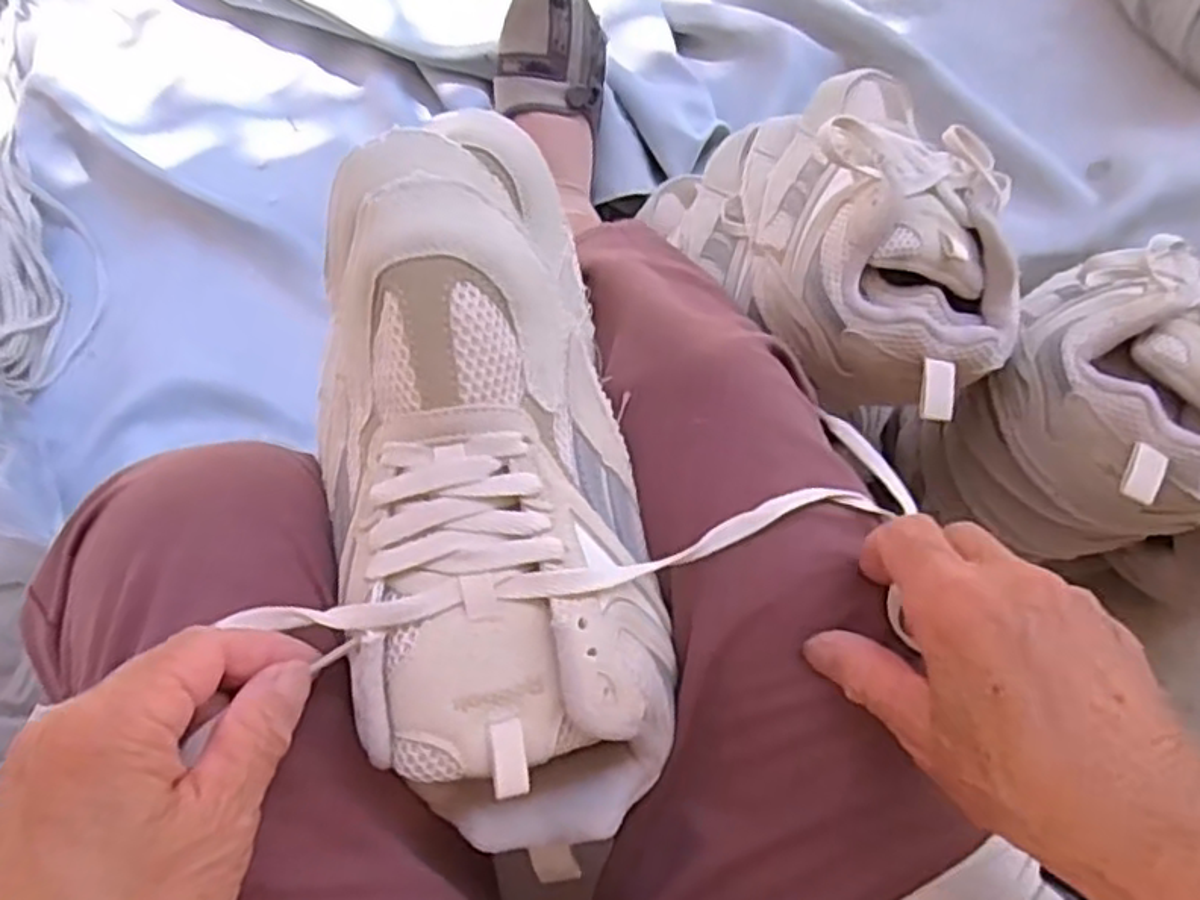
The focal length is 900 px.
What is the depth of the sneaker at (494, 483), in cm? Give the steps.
Edge pixels: (424, 123), (550, 844)
Actual size across the view ≈ 26.7 cm
Apparent size = √((550 - 424)² + (844 - 123)²) = 732 px
Depth = focal length · actual size / apparent size = 900 · 26.7 / 732 = 32.8 cm
